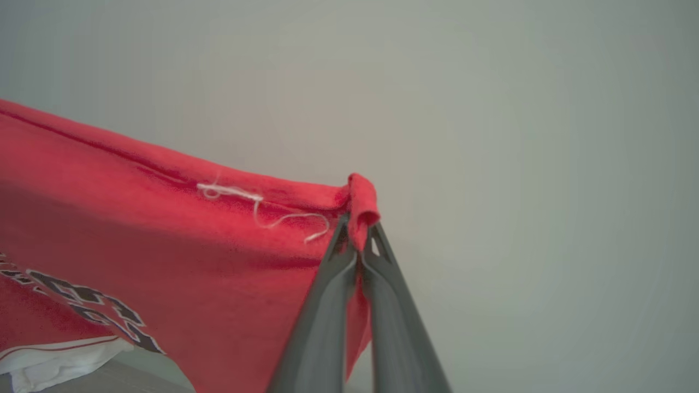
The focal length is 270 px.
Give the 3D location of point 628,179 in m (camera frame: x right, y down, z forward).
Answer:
(0.318, -0.018, 0.291)

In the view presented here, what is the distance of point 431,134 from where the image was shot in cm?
29.2

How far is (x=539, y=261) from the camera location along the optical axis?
270 millimetres

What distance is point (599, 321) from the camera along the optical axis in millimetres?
293

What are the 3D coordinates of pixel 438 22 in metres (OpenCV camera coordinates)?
(0.103, -0.200, 0.305)

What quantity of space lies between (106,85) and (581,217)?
1.730ft

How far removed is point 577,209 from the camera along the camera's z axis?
272 millimetres

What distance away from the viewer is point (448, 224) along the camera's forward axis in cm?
27.5

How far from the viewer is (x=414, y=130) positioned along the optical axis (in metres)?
0.29

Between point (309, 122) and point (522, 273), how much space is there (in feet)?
0.89

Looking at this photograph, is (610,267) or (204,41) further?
(204,41)

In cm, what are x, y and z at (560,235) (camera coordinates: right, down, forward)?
(20.9, 4.0, 25.9)

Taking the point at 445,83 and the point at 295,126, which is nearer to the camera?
the point at 295,126

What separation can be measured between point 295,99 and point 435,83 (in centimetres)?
15.9

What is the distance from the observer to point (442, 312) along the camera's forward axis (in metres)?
0.33

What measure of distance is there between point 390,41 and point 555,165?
234 mm

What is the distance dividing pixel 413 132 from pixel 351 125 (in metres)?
0.07

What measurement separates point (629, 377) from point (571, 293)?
0.602 ft

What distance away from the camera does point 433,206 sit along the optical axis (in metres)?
0.27

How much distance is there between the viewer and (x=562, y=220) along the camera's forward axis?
0.868ft
